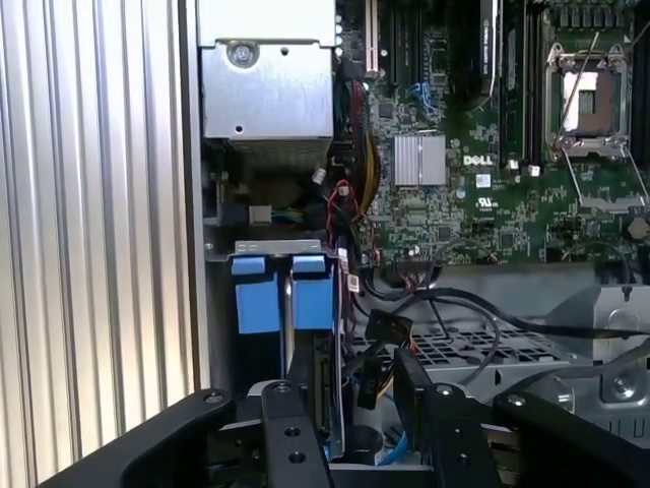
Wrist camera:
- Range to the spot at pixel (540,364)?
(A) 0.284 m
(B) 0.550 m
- A
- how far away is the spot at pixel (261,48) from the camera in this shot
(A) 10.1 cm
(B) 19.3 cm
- B
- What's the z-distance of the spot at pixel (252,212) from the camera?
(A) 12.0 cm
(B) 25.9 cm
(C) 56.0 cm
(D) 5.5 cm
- B
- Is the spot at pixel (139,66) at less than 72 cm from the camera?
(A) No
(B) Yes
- B
